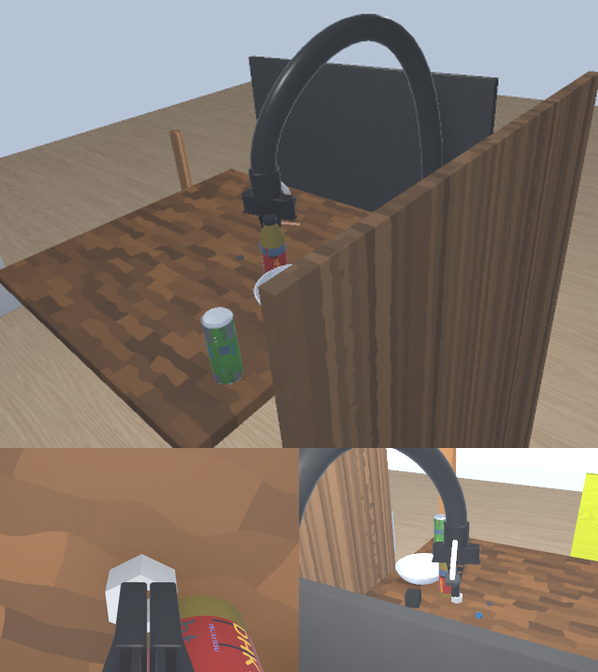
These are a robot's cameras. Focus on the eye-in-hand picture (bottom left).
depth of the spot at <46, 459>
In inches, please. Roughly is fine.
4 inches
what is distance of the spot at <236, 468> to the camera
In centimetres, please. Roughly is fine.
11 centimetres
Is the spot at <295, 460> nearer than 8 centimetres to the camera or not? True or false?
false
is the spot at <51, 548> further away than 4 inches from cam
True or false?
true
